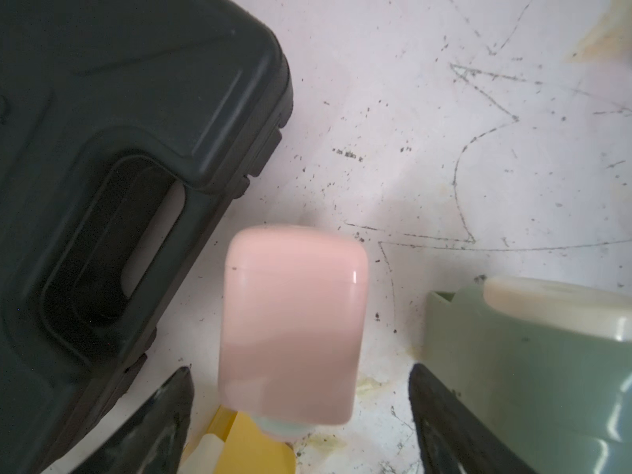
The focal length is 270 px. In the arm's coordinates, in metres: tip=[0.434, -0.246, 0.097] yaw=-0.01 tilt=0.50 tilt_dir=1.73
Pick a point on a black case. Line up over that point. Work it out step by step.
Black case: pixel (89, 102)
Spot straight below the gripper: (301, 380)
Gap right in the picture ~ -0.088 m
Gap up in the picture ~ 0.099 m
Picture right, in the arm's axes = (cos(yaw), sin(yaw)) = (cos(-0.01), sin(-0.01)) = (1.000, -0.010)
Picture up, in the arm's axes = (-sin(yaw), cos(yaw)) = (0.010, 1.000)
Move = gap right * picture right + gap up * picture up = -0.088 * (1.000, -0.010) + 0.099 * (0.010, 1.000) = (-0.087, 0.100) m
Target = tip + move = (0.434, -0.246) + (-0.087, 0.100) = (0.347, -0.146) m
Distance to move = sqrt((-0.087)**2 + 0.100**2) = 0.133 m
Already lined up (within 0.02 m)? 0.133 >= 0.02, so no
